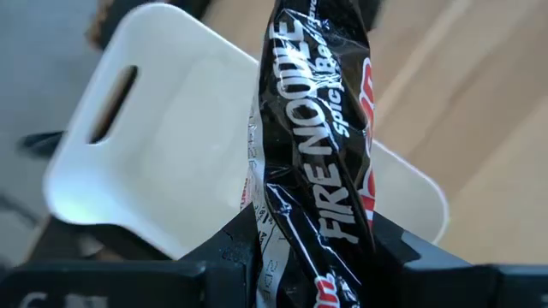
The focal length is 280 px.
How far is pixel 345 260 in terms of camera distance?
6.4cm

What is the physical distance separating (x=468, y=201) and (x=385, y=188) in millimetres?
63

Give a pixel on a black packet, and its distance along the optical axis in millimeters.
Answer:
[321, 172], 65 millimeters

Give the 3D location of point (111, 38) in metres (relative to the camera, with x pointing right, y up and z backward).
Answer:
(-0.133, 0.096, -0.221)

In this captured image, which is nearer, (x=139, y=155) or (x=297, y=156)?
(x=297, y=156)

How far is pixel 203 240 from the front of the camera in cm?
23.9

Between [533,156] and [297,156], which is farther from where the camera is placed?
[533,156]

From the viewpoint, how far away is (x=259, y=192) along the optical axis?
7.1cm

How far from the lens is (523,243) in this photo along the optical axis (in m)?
0.210

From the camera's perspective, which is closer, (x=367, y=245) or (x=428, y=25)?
(x=367, y=245)

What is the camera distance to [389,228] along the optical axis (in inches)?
2.98

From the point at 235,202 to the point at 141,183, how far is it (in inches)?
3.31

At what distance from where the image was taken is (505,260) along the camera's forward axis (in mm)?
213

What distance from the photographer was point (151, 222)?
0.243 meters

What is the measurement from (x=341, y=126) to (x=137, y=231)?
0.231 meters

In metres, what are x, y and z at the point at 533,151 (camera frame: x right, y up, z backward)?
(0.186, 0.004, -0.199)

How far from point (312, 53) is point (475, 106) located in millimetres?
187

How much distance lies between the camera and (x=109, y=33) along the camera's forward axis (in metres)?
0.223
